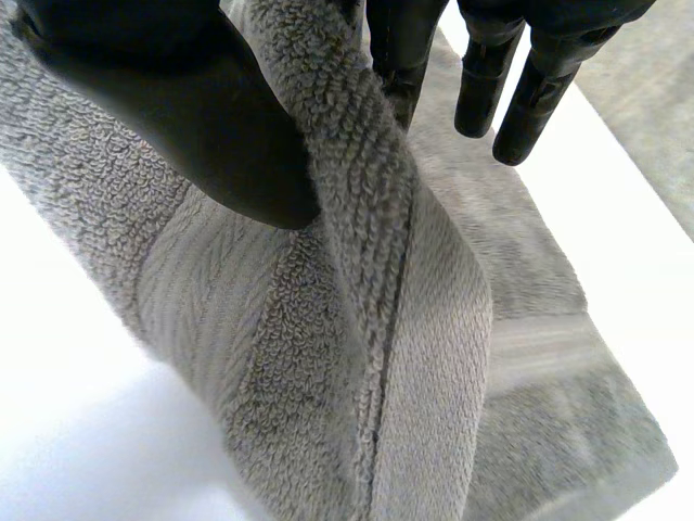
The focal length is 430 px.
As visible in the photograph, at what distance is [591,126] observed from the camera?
0.56 meters

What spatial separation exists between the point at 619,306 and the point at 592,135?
0.857 feet

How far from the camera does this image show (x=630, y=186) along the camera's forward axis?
50.2 cm

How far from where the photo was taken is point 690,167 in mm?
523

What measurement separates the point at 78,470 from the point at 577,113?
633 mm

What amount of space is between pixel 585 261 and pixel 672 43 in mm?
365

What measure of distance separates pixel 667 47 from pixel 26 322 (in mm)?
730

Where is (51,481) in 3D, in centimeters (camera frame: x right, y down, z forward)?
(-14.1, 10.9, 20.5)

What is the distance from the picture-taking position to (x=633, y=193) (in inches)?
19.52

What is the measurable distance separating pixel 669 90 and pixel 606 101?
0.07m

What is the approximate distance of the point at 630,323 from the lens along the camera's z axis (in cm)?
37.8

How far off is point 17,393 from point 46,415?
1.8 cm

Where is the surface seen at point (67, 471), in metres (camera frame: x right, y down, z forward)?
(-0.136, 0.106, 0.209)

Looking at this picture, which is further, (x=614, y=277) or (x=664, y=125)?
(x=664, y=125)

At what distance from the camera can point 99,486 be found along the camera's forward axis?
21.0 cm

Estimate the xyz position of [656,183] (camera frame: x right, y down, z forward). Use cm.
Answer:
(40.9, -9.5, 55.2)

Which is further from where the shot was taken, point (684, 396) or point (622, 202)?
point (622, 202)

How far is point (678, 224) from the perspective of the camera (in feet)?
1.67

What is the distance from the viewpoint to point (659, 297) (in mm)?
415

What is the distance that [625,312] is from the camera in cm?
38.3
